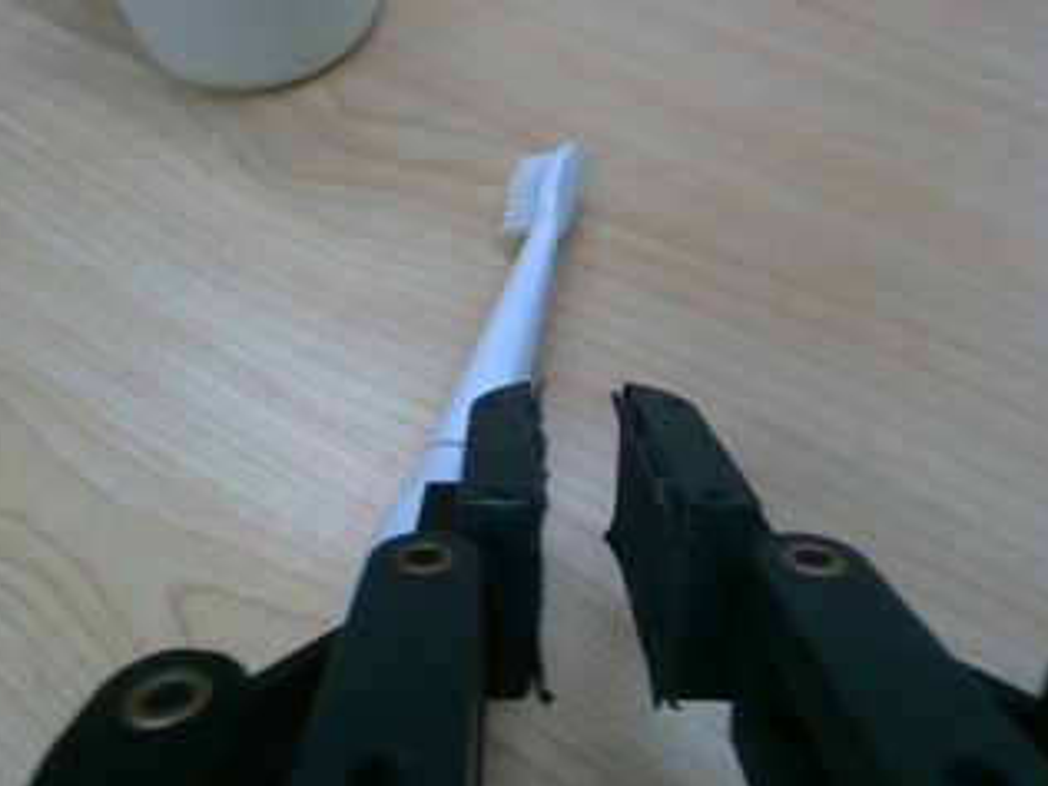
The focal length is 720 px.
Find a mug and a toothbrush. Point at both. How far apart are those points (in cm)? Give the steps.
Mug: at (227, 41), depth ≈ 18.3 cm
Toothbrush: at (545, 187), depth ≈ 16.3 cm
Gap across the image ≈ 9.1 cm
Depth gap = 18.3 − 16.3 = 2.0 cm
Distance = √(gap across the image² + depth gap²) = √(9.1² + 2.0²) = 9.3 cm
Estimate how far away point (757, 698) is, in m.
0.071
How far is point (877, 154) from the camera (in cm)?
17.7
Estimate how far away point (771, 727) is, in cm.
6.8
